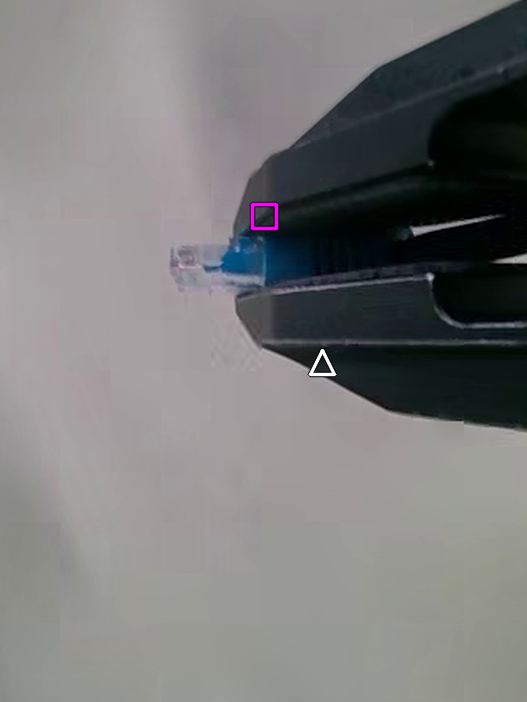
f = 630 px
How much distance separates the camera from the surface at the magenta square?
7.7 cm
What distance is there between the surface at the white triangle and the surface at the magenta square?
2.0 cm
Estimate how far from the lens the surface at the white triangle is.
7.2 cm
